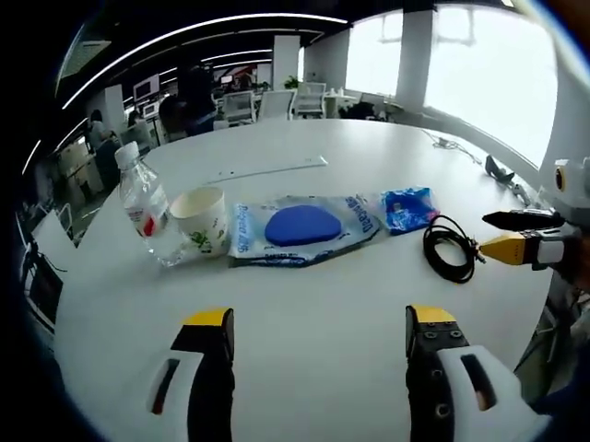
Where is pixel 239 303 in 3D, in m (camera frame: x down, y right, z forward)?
(0.088, -0.085, 0.200)

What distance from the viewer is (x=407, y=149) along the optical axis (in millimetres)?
648

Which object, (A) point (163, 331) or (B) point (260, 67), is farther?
(B) point (260, 67)

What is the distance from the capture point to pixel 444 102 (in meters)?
1.62

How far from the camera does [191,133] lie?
5.144ft

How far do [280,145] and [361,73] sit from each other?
12.388 feet

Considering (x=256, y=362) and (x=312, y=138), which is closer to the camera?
(x=256, y=362)

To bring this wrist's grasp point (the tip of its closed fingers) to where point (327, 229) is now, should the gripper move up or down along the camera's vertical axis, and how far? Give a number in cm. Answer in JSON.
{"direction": "up", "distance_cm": 4.7}

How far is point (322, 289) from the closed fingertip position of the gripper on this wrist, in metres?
0.10

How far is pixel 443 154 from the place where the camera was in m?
0.69

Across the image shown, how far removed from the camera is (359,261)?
0.25 m

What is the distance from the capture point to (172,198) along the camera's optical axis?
35.6 centimetres

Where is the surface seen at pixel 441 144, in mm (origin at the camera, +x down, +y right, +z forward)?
(-459, 707, 837)

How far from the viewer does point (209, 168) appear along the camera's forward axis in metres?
0.47

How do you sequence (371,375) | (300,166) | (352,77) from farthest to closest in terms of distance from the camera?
(352,77) → (300,166) → (371,375)

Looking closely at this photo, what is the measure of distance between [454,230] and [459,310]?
17.8 centimetres

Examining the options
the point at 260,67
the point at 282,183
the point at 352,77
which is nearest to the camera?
the point at 282,183

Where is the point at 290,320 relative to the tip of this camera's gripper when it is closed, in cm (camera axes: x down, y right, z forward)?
(4.9, -2.1, 6.5)

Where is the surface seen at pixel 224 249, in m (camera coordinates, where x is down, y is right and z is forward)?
(0.031, -0.123, 0.249)

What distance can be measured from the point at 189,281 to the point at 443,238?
0.41m

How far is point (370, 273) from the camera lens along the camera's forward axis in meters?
0.24

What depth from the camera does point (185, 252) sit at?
246 mm

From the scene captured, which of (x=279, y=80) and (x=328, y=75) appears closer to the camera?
(x=328, y=75)

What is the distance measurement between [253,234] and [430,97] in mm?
2798

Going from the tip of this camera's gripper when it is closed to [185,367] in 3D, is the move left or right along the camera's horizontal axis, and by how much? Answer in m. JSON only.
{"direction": "left", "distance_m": 0.045}

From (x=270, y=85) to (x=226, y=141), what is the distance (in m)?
5.10

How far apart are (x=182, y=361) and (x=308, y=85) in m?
3.41
